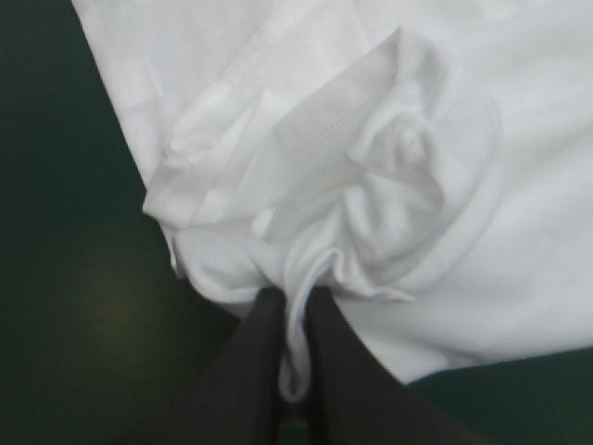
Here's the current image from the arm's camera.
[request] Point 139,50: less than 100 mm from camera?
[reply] no
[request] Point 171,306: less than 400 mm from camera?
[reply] yes
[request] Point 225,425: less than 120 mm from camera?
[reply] yes
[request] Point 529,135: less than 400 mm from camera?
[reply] yes
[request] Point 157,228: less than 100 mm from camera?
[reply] no
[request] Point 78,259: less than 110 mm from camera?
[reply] no
